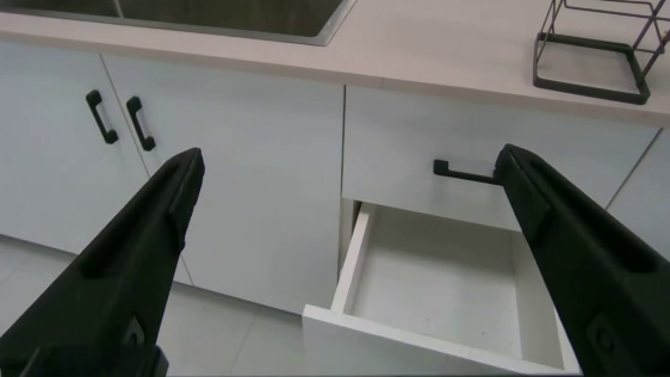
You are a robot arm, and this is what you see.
### I'm checking: the open drawer at <446, 286> further than 500 mm from the camera? Answer yes or no.
yes

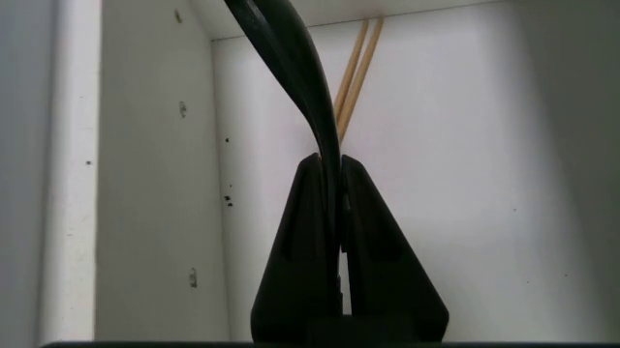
### I'm checking: the spot at pixel <343, 19> further than 140 mm from the camera? Answer yes or no.
yes

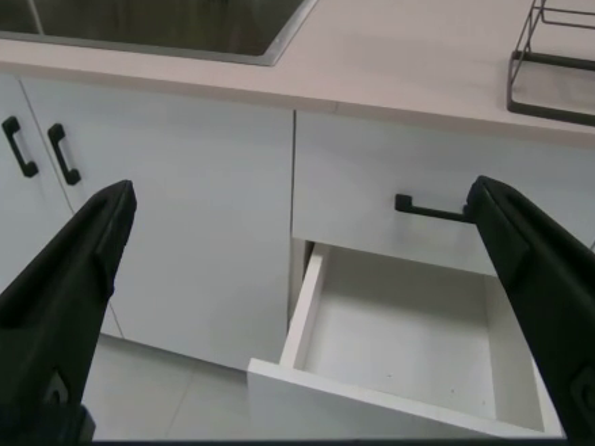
### I'm checking: the pulled-out white drawer at <411, 338> further than 600 mm from the camera? Answer yes or no.
yes

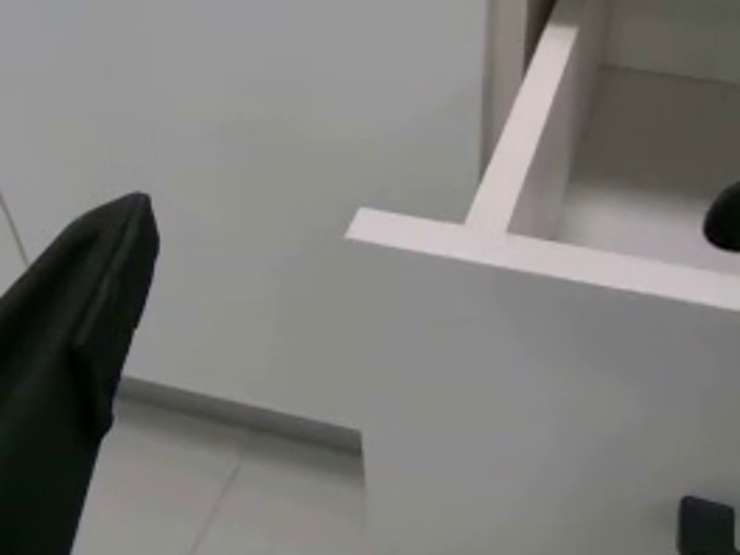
### I'm checking: the drawer at <674, 301> further than 100 mm from the camera? Answer yes or no.
yes

